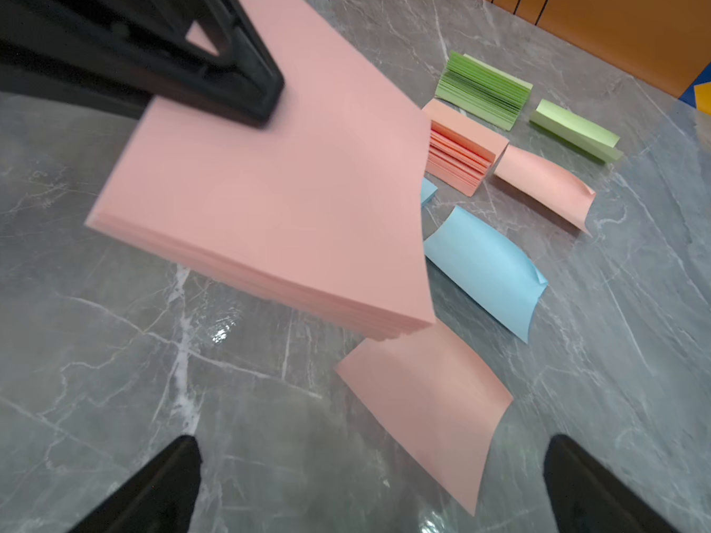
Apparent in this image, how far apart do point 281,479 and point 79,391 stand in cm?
9.9

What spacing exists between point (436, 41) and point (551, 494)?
0.412m

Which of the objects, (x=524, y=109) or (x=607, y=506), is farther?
(x=524, y=109)

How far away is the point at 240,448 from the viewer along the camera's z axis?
163 millimetres

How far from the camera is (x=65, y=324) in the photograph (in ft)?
0.601

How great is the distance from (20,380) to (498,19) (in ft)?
1.792

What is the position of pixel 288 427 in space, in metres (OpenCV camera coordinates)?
(-0.031, 0.069, 0.169)

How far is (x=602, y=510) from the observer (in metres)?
0.073

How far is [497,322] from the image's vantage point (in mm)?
209

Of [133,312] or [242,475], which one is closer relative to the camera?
[242,475]

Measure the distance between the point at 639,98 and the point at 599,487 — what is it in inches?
18.00

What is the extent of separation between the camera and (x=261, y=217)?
8.1 cm

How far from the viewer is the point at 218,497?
6.04 inches

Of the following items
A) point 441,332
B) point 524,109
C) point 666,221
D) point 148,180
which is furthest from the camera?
point 524,109

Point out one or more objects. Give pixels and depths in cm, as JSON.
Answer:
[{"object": "loose pink page", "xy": [426, 408], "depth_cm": 17.9}]

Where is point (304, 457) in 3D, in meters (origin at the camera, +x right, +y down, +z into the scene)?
(-0.023, 0.079, 0.164)

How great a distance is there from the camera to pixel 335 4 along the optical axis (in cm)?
39.9

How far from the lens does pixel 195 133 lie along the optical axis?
0.077 meters
